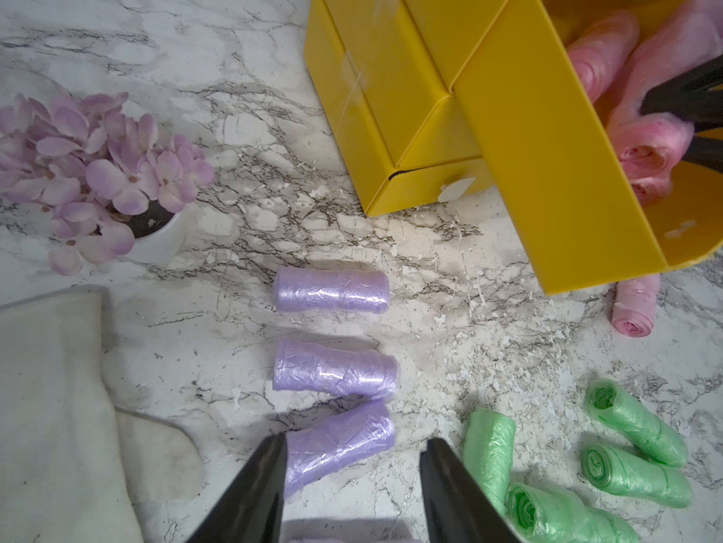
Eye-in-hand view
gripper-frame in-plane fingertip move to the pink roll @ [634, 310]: 0.338 m to the right; 0.109 m down
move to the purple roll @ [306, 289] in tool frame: 0.037 m to the left; 0.034 m down; 0.157 m forward
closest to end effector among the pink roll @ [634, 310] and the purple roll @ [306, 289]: the purple roll
